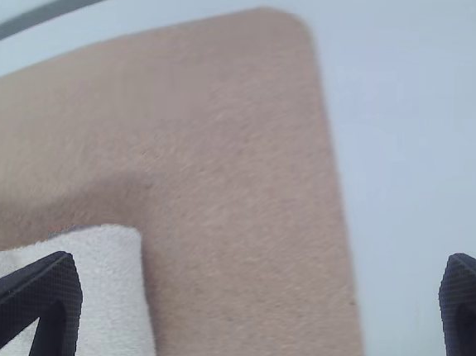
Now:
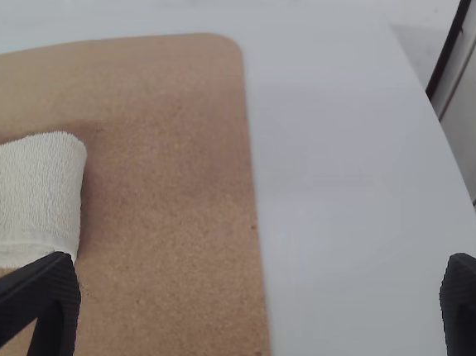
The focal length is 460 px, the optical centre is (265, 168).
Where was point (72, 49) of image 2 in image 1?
[91, 63]
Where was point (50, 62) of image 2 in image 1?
[68, 85]
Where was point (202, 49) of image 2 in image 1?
[258, 44]
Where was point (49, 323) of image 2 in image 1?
on the gripper
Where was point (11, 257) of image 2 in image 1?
out of view
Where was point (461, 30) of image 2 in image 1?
out of view
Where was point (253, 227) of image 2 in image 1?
[354, 304]
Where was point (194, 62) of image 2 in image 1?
[252, 66]
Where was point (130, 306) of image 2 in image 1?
out of view
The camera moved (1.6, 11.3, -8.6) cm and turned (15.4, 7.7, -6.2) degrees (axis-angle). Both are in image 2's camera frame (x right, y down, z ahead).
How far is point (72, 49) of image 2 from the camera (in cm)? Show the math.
Same point in image 1: (91, 63)
Lens distortion: too large to triangulate
Estimated depth ≈ 43.1 cm
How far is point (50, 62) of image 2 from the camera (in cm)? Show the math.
Same point in image 1: (68, 85)
Lens distortion: too large to triangulate
Estimated depth ≈ 41.9 cm
